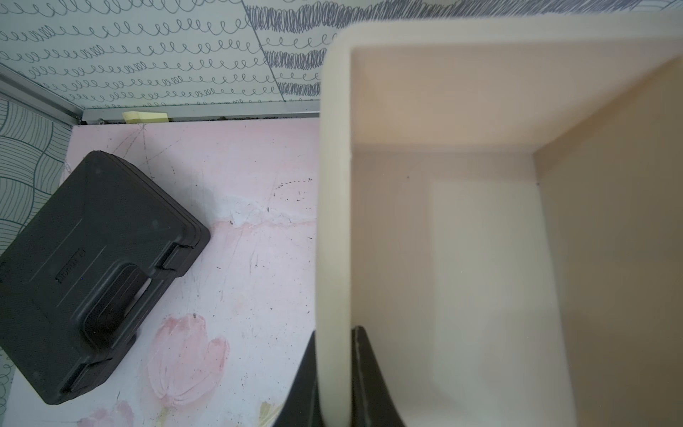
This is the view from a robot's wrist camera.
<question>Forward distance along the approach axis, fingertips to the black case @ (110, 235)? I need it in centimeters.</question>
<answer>18.5 cm</answer>
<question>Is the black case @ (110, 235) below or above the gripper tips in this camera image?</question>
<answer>above</answer>
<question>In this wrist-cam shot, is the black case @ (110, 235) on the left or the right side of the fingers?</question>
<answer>left</answer>
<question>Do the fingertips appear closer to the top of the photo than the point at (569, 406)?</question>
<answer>yes</answer>
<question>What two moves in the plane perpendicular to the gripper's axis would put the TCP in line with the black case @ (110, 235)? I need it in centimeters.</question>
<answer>left 27.7 cm / down 7.2 cm</answer>
